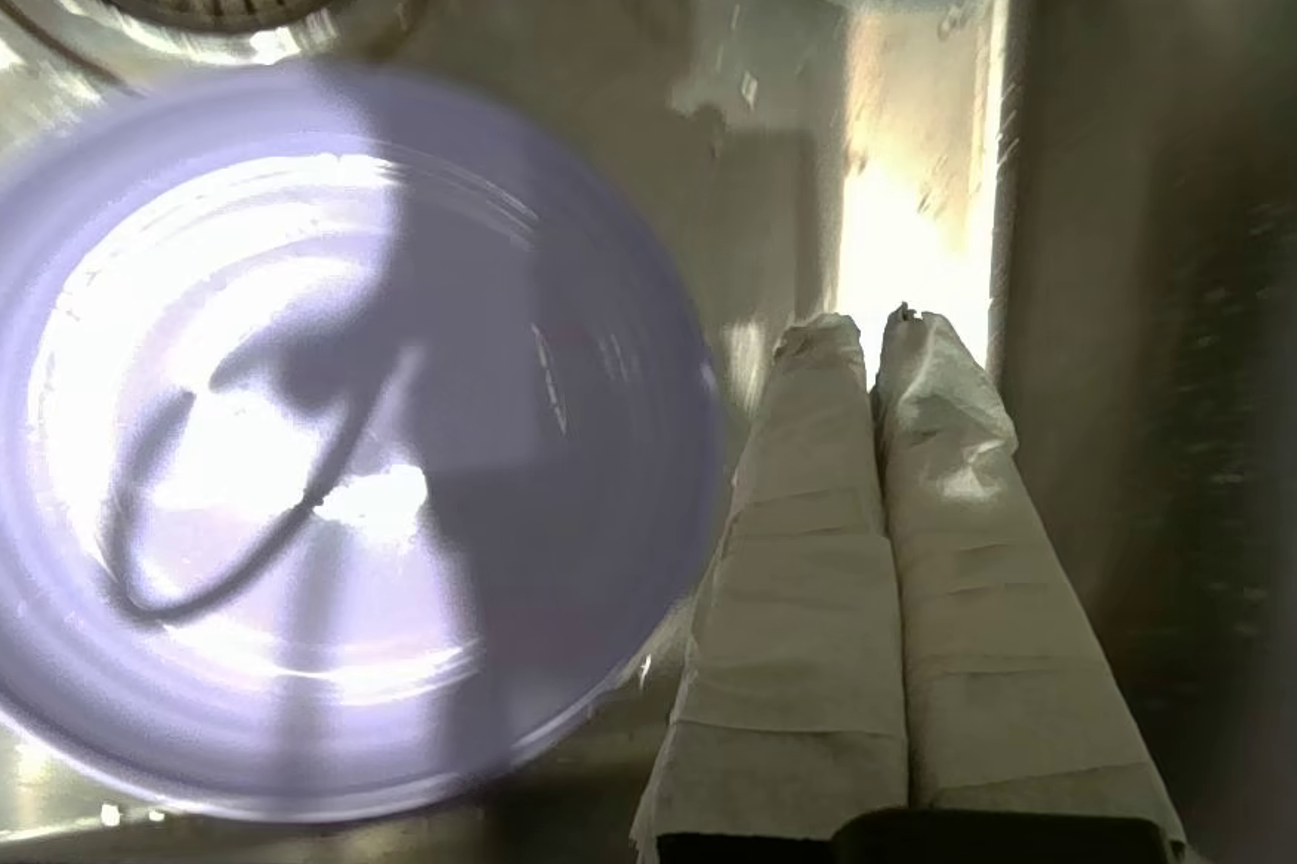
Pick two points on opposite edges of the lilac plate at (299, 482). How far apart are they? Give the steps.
Physical span ≈ 21.5 cm
Edges: (190, 83), (389, 810)
Span in pixels = √((389 - 190)² + (810 - 83)²) = 754 px
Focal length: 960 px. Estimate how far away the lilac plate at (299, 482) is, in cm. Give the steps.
Depth = focal length · physical span / span in pixels = 960 · 21.5 / 754 = 27.4 cm
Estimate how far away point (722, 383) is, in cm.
30.3
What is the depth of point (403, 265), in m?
0.273
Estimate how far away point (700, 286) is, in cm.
29.9
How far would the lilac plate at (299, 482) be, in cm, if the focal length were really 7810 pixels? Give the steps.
Depth = focal length · physical span / span in pixels = 7810 · 21.5 / 754 = 222.7 cm
